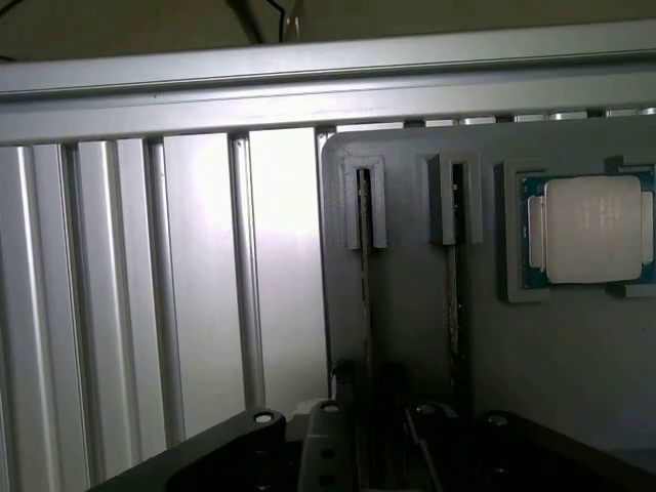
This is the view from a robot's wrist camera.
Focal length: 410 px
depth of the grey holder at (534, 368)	17.4 centimeters
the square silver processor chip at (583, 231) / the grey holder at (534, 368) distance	6.2 centimeters
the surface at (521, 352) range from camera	17.4 centimeters
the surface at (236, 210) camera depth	18.3 centimeters
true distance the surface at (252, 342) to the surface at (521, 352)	11.9 centimeters
